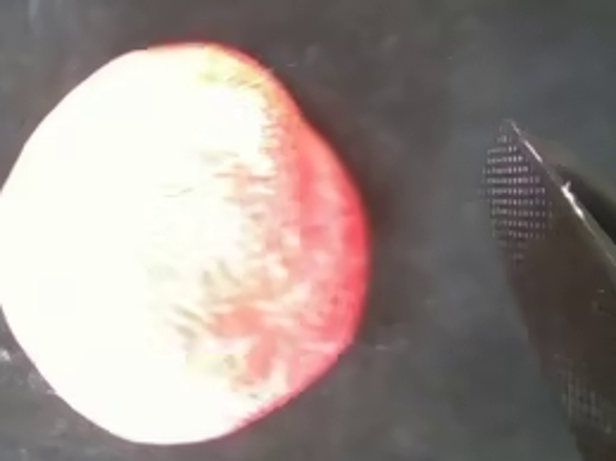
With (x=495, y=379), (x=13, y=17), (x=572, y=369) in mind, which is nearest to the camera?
(x=572, y=369)

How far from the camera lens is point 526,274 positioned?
12.6 cm

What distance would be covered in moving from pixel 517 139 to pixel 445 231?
54 mm

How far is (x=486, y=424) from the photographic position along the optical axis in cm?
19.8

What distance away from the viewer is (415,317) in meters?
0.187

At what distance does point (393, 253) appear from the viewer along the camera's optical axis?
7.15 inches

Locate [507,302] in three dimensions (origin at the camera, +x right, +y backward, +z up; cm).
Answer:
(4.3, -18.7, -1.6)

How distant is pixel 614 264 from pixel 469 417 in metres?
0.101

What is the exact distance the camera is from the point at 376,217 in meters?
0.178

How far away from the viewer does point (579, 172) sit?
119 mm

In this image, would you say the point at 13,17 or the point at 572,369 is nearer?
the point at 572,369

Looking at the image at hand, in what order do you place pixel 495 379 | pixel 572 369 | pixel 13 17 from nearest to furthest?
pixel 572 369 → pixel 13 17 → pixel 495 379

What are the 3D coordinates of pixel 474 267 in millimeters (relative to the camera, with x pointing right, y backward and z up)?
(36, -183, -8)

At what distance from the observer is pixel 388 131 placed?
0.172 m

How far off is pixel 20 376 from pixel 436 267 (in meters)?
0.105

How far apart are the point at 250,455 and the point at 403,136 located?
8.8 cm

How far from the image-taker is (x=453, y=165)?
0.175 m

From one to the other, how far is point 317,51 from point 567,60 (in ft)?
0.163

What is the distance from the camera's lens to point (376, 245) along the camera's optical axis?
0.181 m

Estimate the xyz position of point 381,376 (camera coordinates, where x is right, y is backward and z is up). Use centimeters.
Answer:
(1.6, -19.2, -3.4)

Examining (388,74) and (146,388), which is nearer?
(146,388)

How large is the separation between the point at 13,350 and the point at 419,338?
0.099 metres
